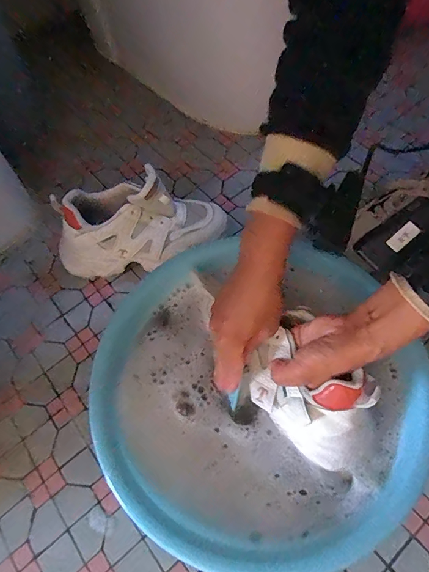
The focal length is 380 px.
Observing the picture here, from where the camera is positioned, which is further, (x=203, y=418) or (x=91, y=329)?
(x=91, y=329)

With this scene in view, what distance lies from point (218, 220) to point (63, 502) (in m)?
0.41

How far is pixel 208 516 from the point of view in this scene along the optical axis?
1.147 feet

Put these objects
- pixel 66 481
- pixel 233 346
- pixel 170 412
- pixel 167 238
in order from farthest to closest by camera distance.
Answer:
pixel 167 238 → pixel 66 481 → pixel 170 412 → pixel 233 346

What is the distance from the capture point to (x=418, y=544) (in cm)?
39.7

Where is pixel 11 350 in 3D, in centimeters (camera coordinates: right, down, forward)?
(-29.1, 9.2, 53.8)

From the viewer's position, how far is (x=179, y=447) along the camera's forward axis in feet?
1.25

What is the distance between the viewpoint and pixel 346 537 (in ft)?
1.05

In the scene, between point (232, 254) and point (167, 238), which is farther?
point (167, 238)

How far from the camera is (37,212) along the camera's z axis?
646 millimetres

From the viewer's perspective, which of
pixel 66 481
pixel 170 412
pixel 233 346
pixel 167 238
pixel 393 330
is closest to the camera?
pixel 393 330

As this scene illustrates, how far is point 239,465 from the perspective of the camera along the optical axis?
376 millimetres

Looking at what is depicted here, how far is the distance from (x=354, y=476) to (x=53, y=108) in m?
0.65

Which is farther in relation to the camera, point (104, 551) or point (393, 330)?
point (104, 551)

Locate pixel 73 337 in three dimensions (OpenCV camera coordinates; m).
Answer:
(-0.205, 0.074, 0.547)

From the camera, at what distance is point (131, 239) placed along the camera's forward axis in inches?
21.24

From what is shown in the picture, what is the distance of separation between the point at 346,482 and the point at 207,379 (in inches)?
6.60

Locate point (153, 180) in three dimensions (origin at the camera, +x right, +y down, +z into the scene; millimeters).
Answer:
(-79, -137, 487)

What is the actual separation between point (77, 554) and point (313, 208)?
1.450ft

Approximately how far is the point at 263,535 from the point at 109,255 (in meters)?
0.39

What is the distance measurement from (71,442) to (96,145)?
1.638 ft

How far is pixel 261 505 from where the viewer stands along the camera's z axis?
35.6 cm

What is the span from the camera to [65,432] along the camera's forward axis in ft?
1.57
